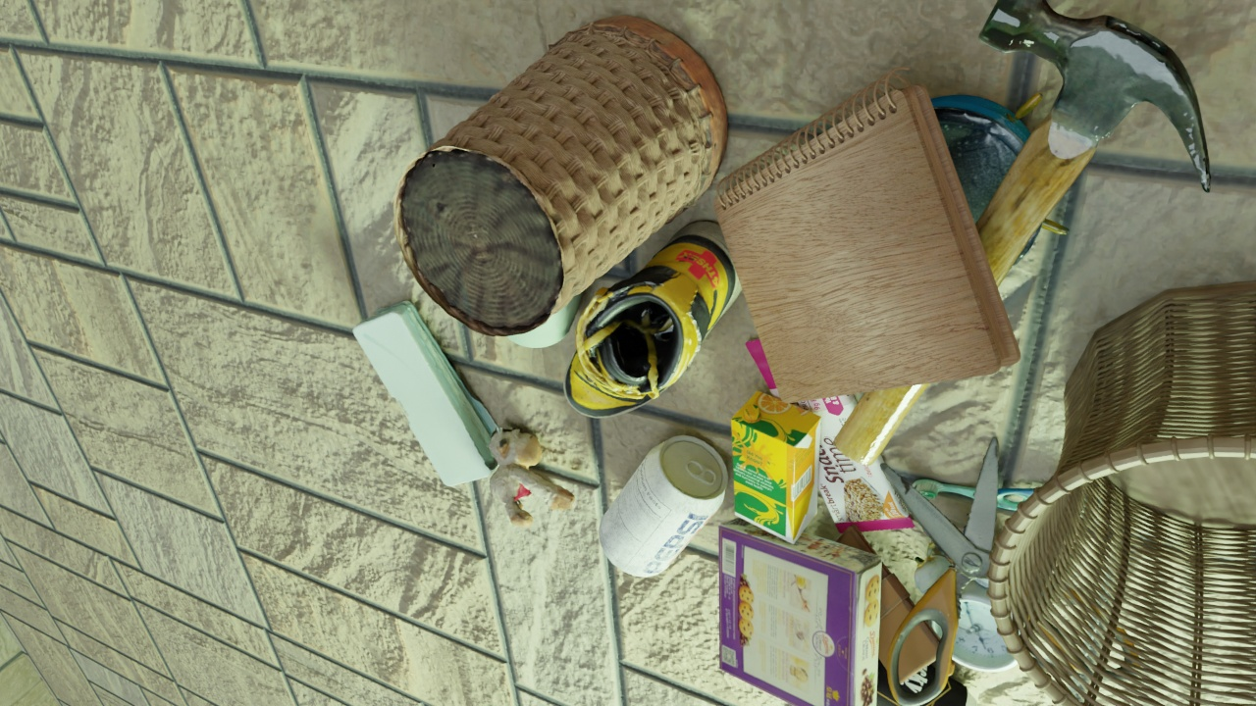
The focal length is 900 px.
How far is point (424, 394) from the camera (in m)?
0.88
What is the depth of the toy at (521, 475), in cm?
91.0
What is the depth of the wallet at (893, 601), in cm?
75.9
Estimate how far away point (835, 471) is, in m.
0.72
